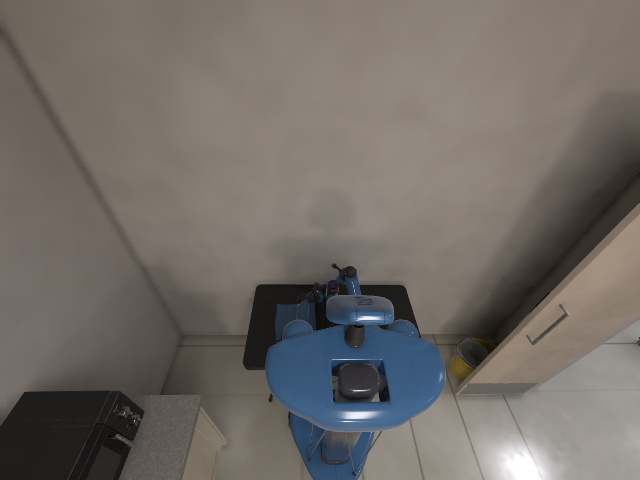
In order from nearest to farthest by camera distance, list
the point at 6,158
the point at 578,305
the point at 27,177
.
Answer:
the point at 6,158
the point at 27,177
the point at 578,305

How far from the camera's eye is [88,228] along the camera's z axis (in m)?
1.424

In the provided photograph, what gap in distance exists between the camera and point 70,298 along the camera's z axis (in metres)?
1.320

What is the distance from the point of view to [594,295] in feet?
4.364

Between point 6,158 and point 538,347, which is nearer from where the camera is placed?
point 6,158

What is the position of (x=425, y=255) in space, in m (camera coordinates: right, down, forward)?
(0.711, 0.104, 1.878)

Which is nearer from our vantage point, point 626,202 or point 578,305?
point 578,305

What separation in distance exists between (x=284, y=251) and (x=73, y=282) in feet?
3.520

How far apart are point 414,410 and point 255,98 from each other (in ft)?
4.346

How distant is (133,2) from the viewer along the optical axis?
971mm

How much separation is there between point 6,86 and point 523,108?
81.90 inches

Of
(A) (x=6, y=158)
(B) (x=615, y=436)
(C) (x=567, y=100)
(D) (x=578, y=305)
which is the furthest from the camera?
(B) (x=615, y=436)

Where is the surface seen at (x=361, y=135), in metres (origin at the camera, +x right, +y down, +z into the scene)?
(0.195, -0.491, 1.311)

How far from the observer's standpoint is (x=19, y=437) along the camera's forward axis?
0.960 meters

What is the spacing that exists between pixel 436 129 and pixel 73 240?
1799mm

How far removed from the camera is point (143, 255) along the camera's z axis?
1809mm

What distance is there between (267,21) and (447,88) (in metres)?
0.767

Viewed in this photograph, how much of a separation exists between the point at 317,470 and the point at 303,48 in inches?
85.18

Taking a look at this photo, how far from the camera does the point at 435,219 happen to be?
1.668 metres

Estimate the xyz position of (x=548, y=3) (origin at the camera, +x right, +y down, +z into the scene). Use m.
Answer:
(0.822, -0.850, 1.002)

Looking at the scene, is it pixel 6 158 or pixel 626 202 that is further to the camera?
pixel 626 202

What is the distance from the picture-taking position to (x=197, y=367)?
230.1 centimetres

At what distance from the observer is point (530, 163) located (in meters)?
1.433
